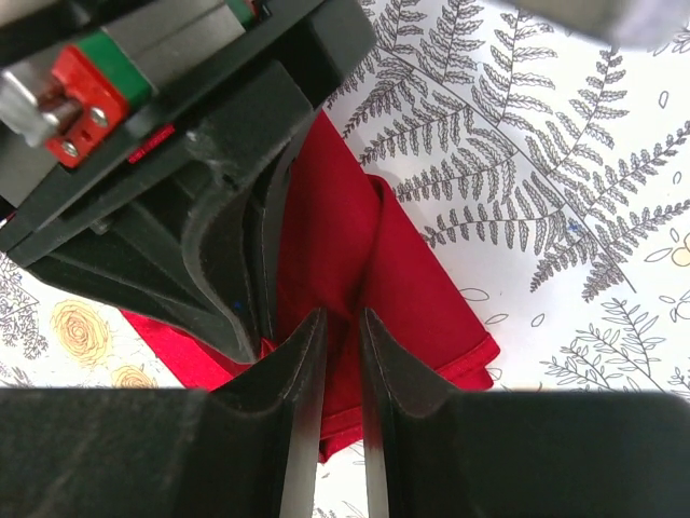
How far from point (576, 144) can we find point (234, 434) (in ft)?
0.484

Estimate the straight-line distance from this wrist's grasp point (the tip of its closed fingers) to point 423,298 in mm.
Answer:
35

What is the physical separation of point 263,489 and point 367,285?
0.378ft

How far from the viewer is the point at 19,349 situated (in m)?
0.241

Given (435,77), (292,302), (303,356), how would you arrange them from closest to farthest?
(303,356) < (435,77) < (292,302)

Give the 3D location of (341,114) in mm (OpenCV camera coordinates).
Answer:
(-2, -57, 162)

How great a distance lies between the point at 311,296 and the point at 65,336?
0.495 ft

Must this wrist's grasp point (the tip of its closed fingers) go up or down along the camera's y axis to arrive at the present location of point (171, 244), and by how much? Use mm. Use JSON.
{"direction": "up", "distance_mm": 24}

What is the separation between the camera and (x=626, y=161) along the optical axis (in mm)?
141

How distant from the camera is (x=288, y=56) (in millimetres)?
73

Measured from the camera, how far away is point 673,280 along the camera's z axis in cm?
14.6

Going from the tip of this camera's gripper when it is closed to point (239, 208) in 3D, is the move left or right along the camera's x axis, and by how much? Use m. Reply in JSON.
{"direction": "left", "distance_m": 0.021}

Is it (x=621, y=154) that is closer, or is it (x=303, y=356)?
(x=303, y=356)

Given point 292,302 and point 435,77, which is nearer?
point 435,77

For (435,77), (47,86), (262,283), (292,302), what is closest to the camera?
(47,86)

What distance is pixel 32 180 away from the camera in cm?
6.4

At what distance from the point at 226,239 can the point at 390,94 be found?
9.3 centimetres

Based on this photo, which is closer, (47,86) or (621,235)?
(47,86)

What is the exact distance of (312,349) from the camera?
0.341ft

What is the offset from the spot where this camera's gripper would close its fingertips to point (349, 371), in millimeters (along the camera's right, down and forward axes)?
(3, 26, 28)

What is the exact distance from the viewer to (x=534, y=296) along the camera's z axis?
160 millimetres

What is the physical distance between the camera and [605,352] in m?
0.158

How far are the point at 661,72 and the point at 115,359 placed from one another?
0.866 ft

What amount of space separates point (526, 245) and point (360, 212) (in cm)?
6.3

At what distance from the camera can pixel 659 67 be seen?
0.132 meters

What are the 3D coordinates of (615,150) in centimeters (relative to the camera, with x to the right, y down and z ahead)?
(9.1, -3.8, 14.1)

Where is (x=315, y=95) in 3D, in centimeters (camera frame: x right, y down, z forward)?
(-0.5, -3.0, 7.6)
